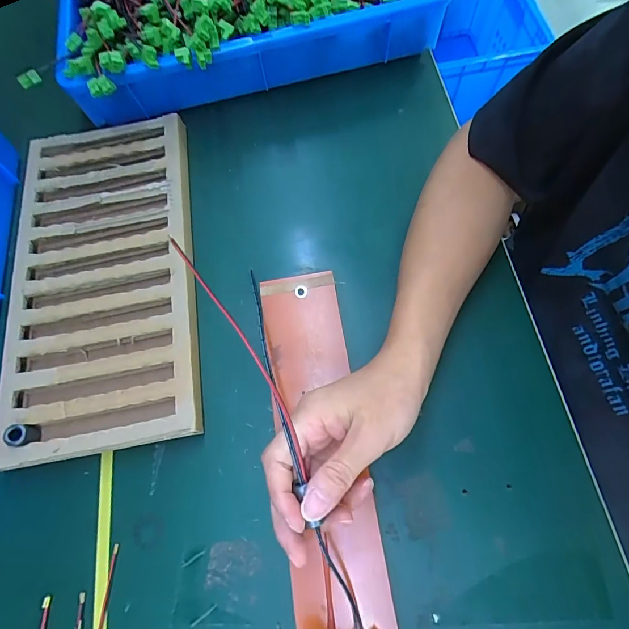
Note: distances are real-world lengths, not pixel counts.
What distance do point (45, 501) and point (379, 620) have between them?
28.8cm

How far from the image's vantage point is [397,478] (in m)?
0.34

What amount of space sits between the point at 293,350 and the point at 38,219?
0.31 m

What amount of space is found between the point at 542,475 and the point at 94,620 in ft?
1.20

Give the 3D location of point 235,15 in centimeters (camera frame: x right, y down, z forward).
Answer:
(-8.1, -30.5, 40.9)

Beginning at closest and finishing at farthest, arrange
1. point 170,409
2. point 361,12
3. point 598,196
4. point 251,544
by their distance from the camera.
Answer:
point 598,196 → point 251,544 → point 170,409 → point 361,12

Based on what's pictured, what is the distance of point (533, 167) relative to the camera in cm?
33.1

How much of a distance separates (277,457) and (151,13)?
0.44m

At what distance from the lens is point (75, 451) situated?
0.34m

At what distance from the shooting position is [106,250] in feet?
1.31

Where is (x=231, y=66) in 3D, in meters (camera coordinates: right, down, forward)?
(-0.086, -0.259, 0.418)

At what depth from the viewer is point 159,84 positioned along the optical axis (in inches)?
16.68

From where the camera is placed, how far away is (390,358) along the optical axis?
1.008 feet

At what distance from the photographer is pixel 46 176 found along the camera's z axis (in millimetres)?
443

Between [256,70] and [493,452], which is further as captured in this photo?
[256,70]

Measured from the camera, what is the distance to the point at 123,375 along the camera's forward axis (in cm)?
37.1

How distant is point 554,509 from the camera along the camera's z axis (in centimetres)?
32.2

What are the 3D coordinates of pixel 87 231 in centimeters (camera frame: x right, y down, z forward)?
(-23.3, -8.5, 41.4)

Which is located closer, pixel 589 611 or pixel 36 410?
pixel 589 611

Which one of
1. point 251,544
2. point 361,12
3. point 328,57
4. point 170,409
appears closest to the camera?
point 251,544

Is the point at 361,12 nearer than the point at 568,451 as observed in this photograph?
No

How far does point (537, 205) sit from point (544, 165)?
0.05 m

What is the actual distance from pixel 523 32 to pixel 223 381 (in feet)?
3.45
